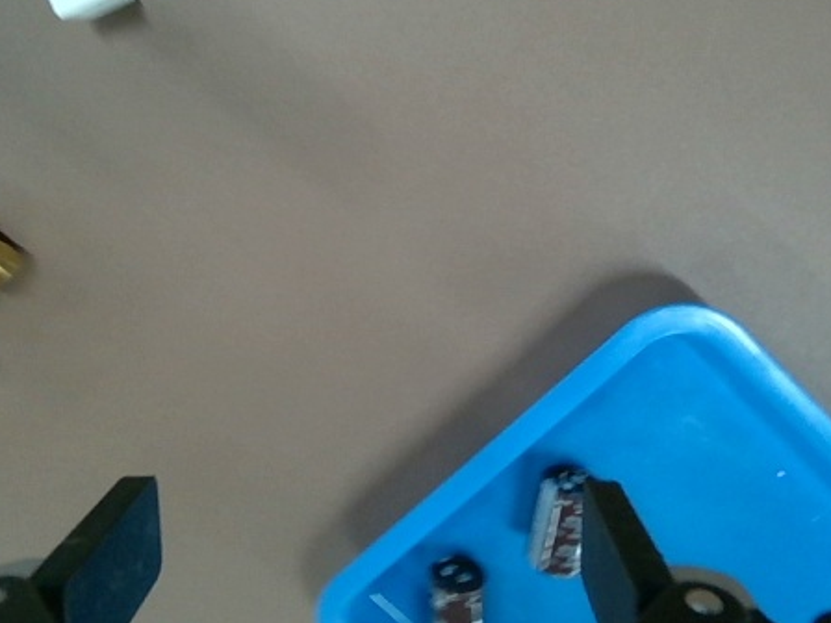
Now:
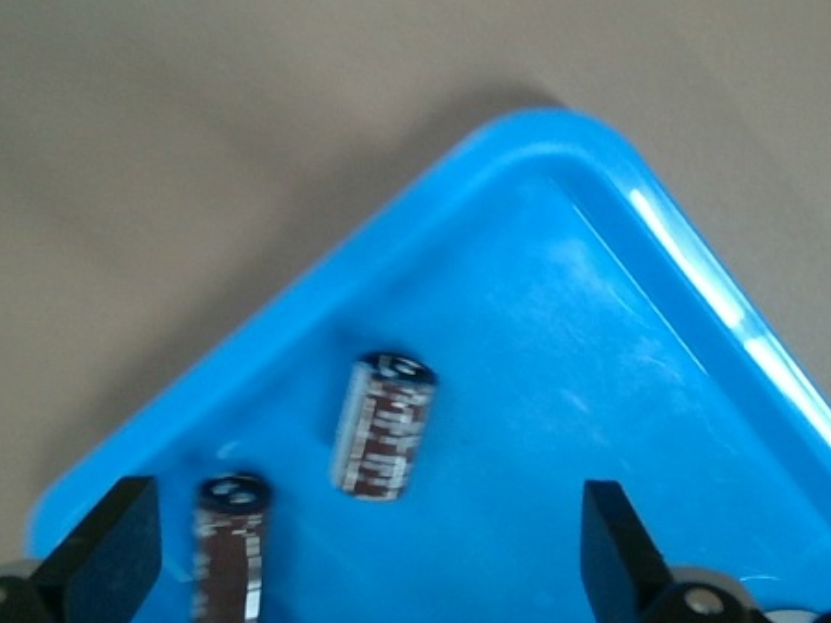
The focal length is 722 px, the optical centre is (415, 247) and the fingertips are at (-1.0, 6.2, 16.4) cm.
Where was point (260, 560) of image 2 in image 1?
out of view
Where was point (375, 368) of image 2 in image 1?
[558, 482]
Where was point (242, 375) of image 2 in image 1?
[470, 500]
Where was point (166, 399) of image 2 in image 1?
[415, 518]
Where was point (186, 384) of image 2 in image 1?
[430, 508]
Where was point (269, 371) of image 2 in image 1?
[486, 493]
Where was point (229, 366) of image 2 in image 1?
[461, 494]
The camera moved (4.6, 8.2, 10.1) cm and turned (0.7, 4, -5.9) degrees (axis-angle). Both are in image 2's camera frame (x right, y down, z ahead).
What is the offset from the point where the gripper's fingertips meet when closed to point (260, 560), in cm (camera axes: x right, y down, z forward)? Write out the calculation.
In image 1: out of view, so can't triangulate
Depth ≈ 26.4 cm
Right of the camera ≈ -5.7 cm
Down from the camera ≈ 11.6 cm
From the fingertips = (right, down, depth) − fingertips = (-5.7, 11.6, 26.4) − (-1.0, 6.2, 16.4) = (-4.7, 5.4, 10.0) cm
Between the fingers? no
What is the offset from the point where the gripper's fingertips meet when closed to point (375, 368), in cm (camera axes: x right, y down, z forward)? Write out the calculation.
In image 1: (558, 482)
Lens distortion: small
With the camera's turn undone = (558, 482) rotated by (-0.7, -4, 5.9) degrees = (482, 500)
Parallax in y = 500 − 368 = 132 px
Pixels from centre = 500 − 247 = 253 px
Depth = (focal length × move down − pixels from centre × move ahead) / parallax = (722 × 8.2 − 253 × 10.1) / 132 = (5920.4 − 2555.3) / 132 = 3365.1 / 132 = 25.5 cm
Right of the camera = (x − centre x) × depth / focal length = (375 − 415) × 25.5 / 722 = -1.4 cm
Down from the camera = (y − centre y) × depth / focal length = (368 − 247) × 25.5 / 722 = 4.3 cm
From the fingertips = (right, down, depth) − fingertips = (-1.4, 4.3, 25.5) − (-1.0, 6.2, 16.4) = (-0.4, -1.9, 9.1) cm
Between the fingers? no
